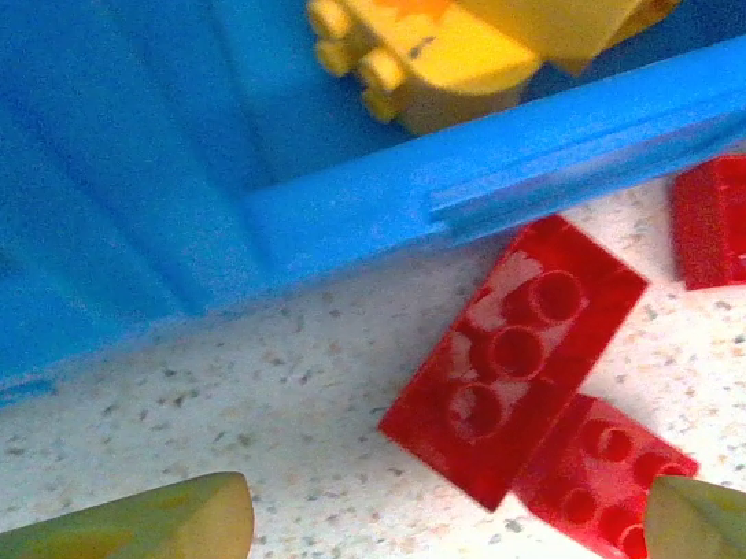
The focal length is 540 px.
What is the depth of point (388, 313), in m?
0.14
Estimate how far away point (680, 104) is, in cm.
9.1
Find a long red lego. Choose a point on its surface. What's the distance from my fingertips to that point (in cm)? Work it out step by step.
Where the fingertips would meet: at (445, 504), depth: about 9.3 cm
Long red lego: at (586, 481), depth: about 12.3 cm
Ahead = object depth - fingertip depth = 12.3 - 9.3 = 3.0 cm
Right of the fingertips: about 3.3 cm
Down from the fingertips: about 0.6 cm
Straight-line distance = sqrt(ahead^2 + right^2 + down^2) = sqrt(3.0^2 + 3.3^2 + 0.6^2) = 4.5 cm
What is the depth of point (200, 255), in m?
0.07
